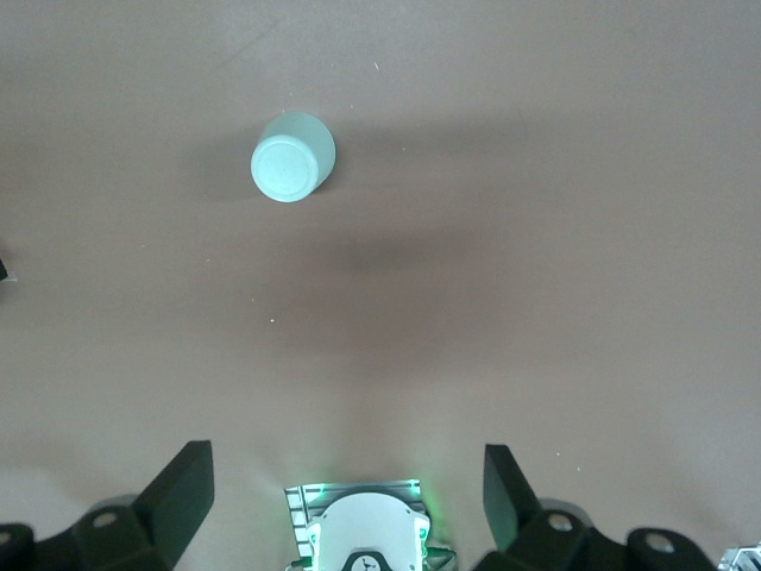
**Question:** How far forward until the jaws are level with the green cup seen at (290,157)? (Unit: centimetres) Tell me briefly.
**Answer:** Close to 23.4 cm.

**Question:** Which way must you shift to be aligned with the green cup seen at (290,157): left or right? Answer in a sentence.
**Answer:** I'm going with left.

**Question:** Find the gripper-frame vertical offset from the pointing axis to the green cup seen at (290,157). (Unit: centimetres) Answer in a sentence.
**Answer:** Move 14.1 cm up.

